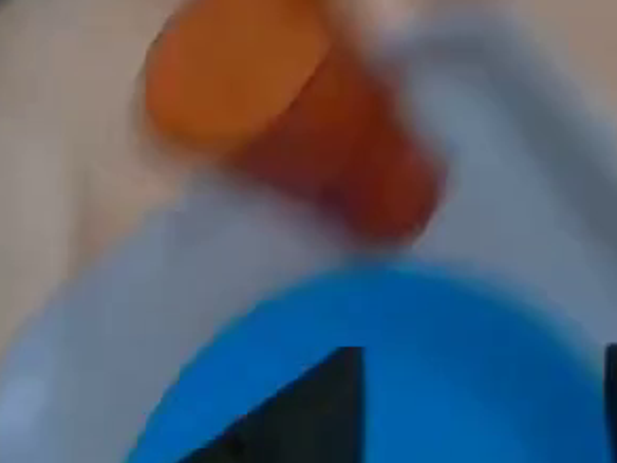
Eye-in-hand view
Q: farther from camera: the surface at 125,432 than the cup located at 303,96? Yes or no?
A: Yes
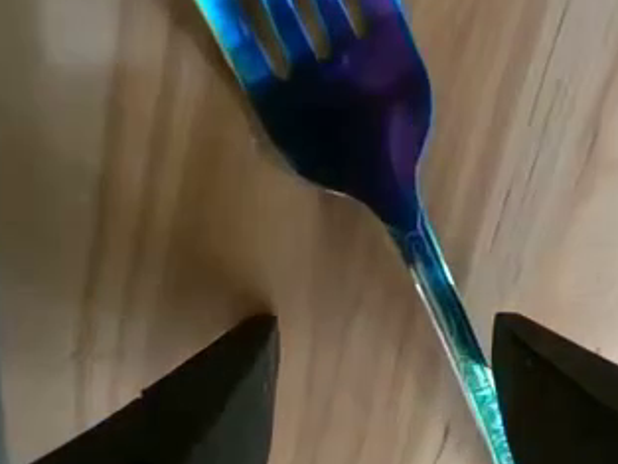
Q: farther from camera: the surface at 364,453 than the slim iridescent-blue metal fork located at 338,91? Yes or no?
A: Yes
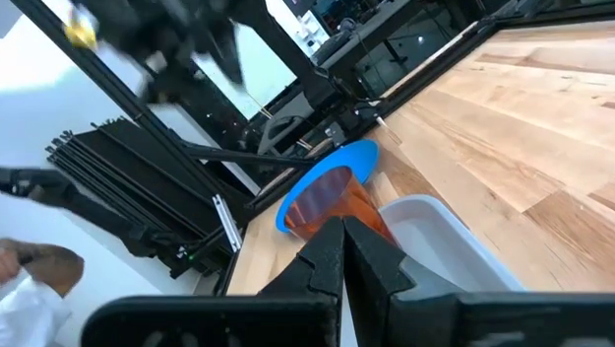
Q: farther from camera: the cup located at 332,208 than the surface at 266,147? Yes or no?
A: No
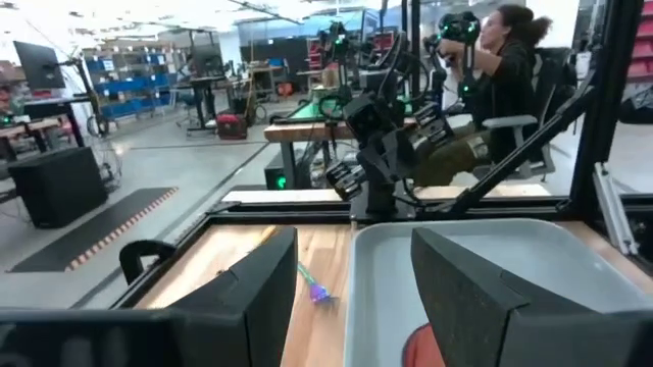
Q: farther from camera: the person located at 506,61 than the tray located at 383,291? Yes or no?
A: Yes
